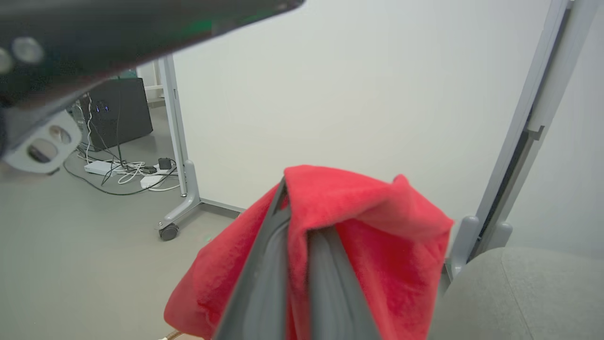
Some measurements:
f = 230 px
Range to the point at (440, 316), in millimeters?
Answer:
Approx. 432 mm.
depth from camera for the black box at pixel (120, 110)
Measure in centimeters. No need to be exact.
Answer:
Approx. 176 cm.
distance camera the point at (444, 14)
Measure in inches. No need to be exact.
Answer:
Approx. 19 in.
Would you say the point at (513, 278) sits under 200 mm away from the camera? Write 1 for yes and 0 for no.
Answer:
0
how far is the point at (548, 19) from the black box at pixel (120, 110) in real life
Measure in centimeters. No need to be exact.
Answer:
Approx. 232 cm.
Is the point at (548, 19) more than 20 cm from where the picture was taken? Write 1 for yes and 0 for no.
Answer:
1
